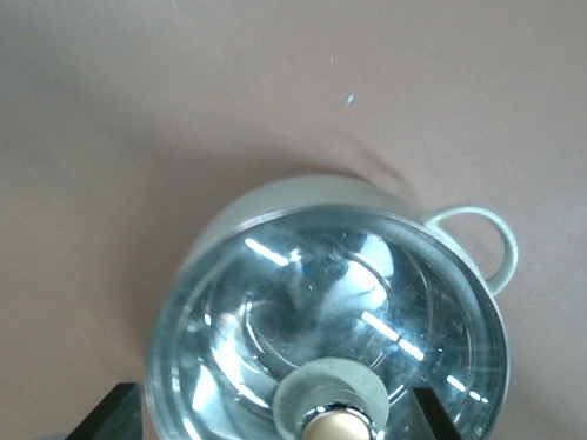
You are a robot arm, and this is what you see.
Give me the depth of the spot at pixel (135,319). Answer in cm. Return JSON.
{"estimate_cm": 42.8}
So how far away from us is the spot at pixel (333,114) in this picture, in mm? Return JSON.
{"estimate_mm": 391}
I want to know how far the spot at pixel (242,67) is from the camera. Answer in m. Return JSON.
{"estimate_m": 0.383}
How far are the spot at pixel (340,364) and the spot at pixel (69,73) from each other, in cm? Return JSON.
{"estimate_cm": 31.7}
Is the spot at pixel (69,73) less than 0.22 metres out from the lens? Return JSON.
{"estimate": false}
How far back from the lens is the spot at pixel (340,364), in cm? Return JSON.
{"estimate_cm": 28.5}
